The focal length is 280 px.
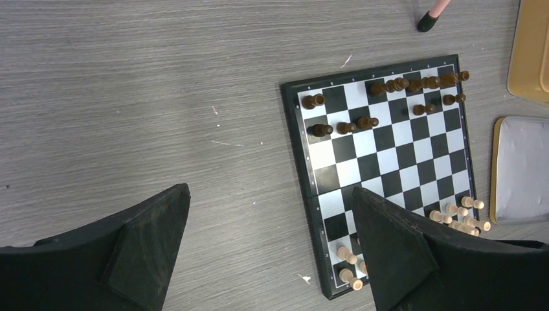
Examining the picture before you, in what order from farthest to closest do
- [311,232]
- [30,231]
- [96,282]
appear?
[311,232] → [30,231] → [96,282]

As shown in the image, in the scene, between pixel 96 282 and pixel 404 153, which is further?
pixel 404 153

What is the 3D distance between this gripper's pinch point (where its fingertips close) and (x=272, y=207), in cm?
20.5

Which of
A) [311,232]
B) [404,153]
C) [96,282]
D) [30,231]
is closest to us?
[96,282]

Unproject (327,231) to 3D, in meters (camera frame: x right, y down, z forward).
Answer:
(0.067, 0.096, 0.357)

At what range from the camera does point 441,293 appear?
0.070 meters

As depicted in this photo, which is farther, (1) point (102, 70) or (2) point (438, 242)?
(1) point (102, 70)

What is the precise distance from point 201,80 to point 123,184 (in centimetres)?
14.0

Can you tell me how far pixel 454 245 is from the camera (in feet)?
0.229

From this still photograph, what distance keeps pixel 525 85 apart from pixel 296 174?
0.410 m

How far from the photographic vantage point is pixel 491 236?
0.475 metres

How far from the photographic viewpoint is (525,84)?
44.6 centimetres

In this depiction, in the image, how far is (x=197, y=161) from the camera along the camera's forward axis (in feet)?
1.046

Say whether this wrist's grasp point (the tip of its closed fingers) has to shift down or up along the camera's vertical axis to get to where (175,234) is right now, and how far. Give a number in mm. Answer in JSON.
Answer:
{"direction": "down", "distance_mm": 18}

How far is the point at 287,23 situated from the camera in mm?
345

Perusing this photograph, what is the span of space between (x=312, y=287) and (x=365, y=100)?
0.257 m

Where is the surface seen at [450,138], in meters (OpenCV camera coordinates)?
(0.263, -0.026, 0.414)

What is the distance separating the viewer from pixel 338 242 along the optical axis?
1.189 ft

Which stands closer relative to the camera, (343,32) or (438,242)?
(438,242)

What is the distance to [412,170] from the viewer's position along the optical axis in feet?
1.293

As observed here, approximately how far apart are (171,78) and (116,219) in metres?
0.245

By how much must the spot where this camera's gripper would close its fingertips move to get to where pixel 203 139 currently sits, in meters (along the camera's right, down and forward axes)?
(-0.078, -0.037, 0.171)

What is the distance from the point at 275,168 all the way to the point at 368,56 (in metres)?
0.200

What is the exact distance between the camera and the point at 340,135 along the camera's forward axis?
35.6cm

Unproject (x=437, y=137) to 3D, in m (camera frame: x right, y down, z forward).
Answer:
(0.239, -0.027, 0.406)

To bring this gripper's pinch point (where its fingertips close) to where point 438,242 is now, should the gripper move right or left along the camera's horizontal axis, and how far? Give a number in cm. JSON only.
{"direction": "right", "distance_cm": 4.6}

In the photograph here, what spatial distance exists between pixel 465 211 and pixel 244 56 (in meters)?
0.375
